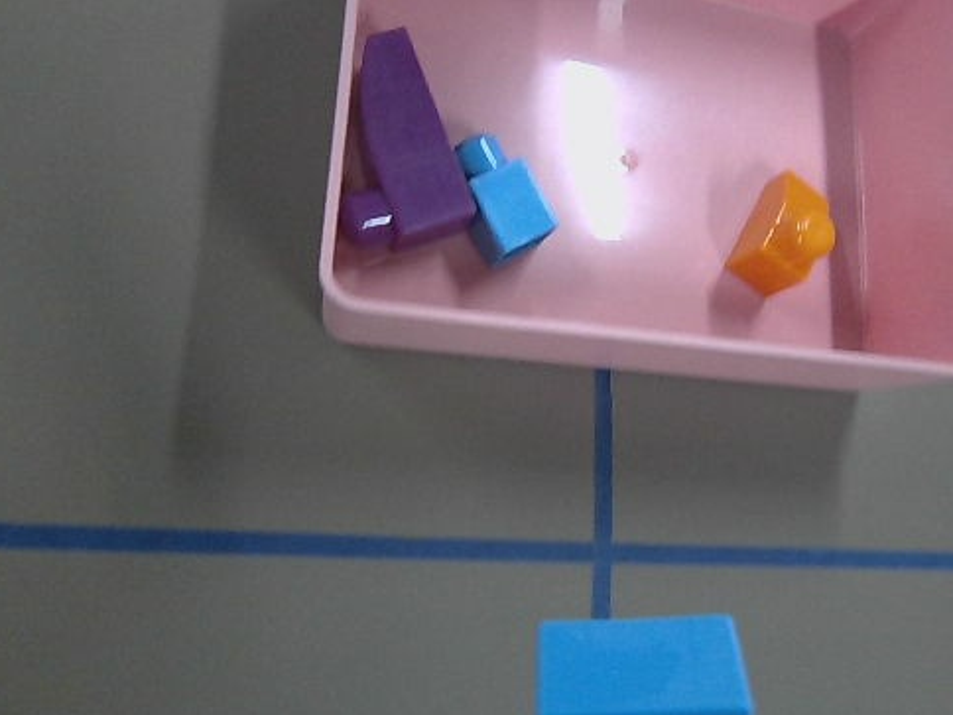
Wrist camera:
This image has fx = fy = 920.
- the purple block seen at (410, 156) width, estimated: 3.8 cm
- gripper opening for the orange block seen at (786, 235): 6.6 cm
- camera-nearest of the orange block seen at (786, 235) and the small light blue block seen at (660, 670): the small light blue block
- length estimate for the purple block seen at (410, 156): 10.2 cm
